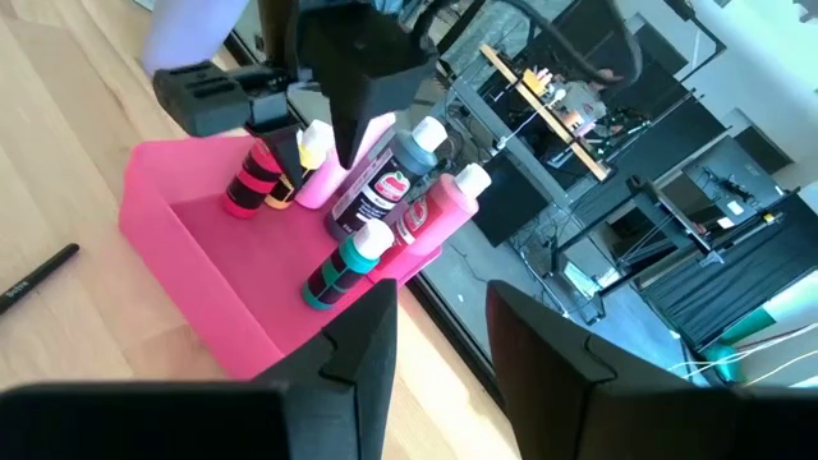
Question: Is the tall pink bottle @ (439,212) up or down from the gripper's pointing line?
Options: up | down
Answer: down

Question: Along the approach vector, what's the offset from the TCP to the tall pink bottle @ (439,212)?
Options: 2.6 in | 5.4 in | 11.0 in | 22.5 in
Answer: 11.0 in

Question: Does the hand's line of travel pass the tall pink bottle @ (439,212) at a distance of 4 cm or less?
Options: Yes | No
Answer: No

